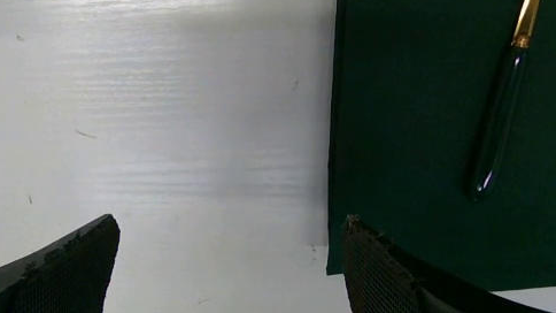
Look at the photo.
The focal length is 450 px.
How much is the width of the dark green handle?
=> 1.4 centimeters or so.
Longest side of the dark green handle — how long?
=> Roughly 8.1 centimeters at its longest.
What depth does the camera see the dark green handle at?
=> The camera is 22.9 centimeters from the dark green handle.
